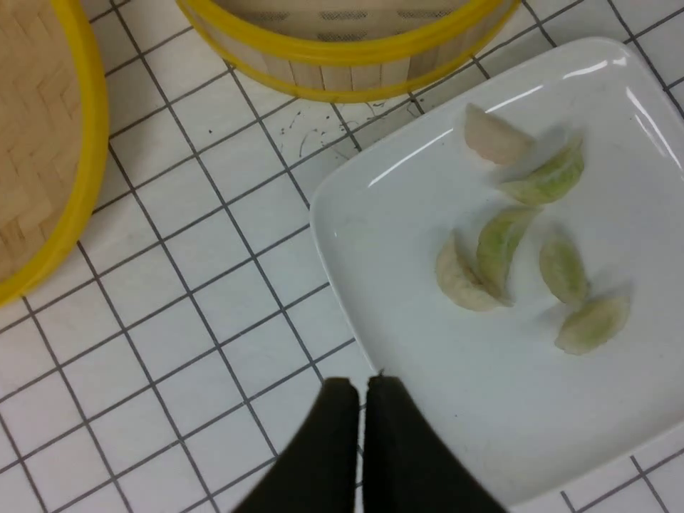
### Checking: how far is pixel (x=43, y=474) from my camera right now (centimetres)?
About 40.7 cm.

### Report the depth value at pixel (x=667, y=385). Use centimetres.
About 39.0 cm.

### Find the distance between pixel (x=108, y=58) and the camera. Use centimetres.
About 43.9 cm.

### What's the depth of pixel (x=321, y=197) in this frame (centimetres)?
About 39.3 cm.

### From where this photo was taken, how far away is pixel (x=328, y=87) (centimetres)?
About 40.3 cm.

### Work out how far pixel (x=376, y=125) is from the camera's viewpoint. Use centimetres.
About 42.3 cm.

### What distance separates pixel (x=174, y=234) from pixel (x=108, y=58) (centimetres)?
About 13.0 cm.

